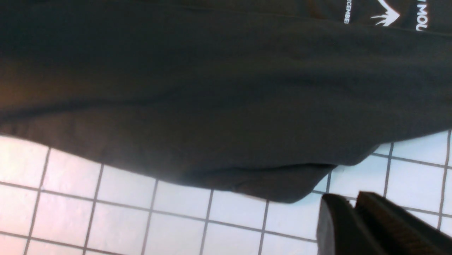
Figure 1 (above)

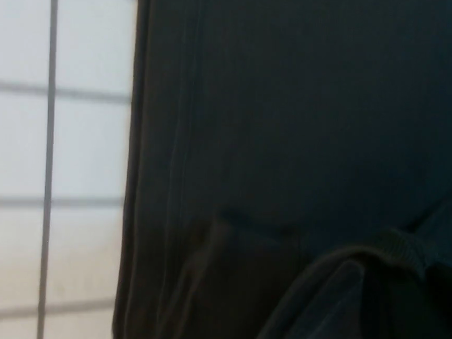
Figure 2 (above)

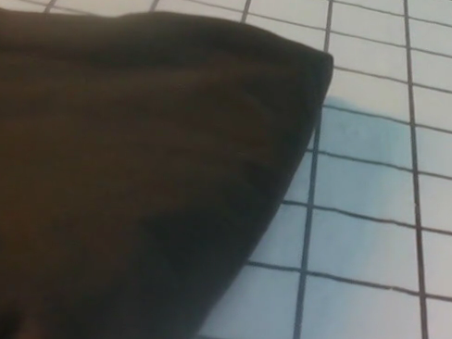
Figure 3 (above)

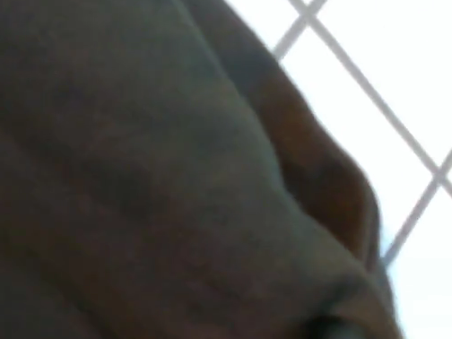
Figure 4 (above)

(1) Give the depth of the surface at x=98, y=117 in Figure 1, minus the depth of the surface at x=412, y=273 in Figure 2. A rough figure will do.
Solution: 18 cm.
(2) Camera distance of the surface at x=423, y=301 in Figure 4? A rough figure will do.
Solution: 17 cm.
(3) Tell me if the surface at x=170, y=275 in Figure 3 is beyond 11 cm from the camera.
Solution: Yes.
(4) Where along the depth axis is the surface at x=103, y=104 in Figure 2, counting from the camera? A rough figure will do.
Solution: 18 cm.
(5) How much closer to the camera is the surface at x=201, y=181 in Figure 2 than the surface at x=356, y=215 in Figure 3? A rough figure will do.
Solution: 14 cm.
